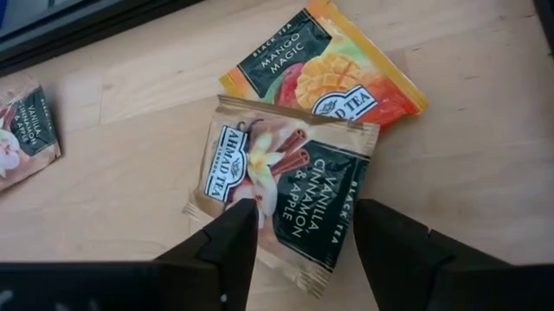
1. For the orange mango sachet located at column 333, row 64 to reach the brown vanilla sachet located at column 286, row 187, which vertical direction in the image does it need to move?
down
2. Tell me if the gripper is on the right or left side of the orange mango sachet located at column 333, row 64 as shown in the photo.
left
3. Moving 5.6 centimeters along the pointing direction, do the gripper's fingertips overshoot the orange mango sachet located at column 333, row 64? Reply YES or NO.
YES.
